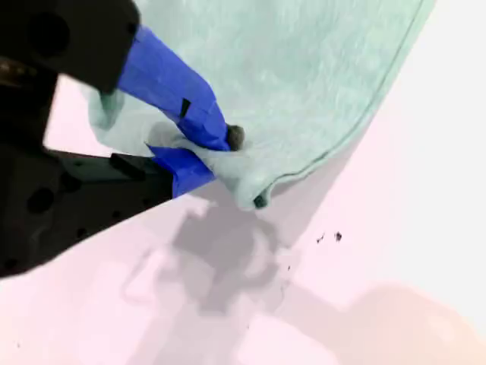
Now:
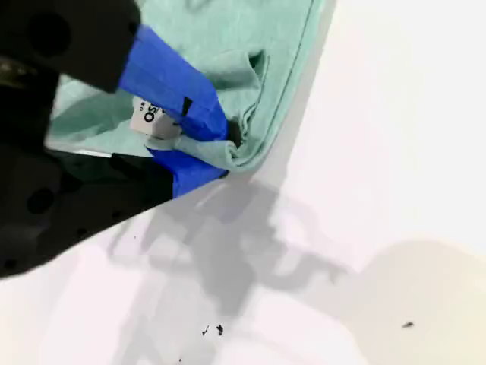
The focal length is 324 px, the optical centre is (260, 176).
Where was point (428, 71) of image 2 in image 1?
out of view
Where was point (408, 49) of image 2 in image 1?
out of view
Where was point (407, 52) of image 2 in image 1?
out of view
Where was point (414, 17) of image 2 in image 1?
out of view
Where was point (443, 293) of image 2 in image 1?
out of view
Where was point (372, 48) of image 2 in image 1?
out of view
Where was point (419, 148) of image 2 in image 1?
out of view
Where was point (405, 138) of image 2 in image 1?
out of view
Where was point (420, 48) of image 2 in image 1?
out of view
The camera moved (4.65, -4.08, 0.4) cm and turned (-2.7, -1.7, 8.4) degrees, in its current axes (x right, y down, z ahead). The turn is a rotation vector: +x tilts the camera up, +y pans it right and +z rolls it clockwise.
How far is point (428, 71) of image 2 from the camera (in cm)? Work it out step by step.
Same point in image 1: out of view, so can't triangulate
Depth by eye ≈ 9.0 cm
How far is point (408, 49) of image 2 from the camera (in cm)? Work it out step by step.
Same point in image 1: out of view, so can't triangulate
Depth by eye ≈ 9.3 cm
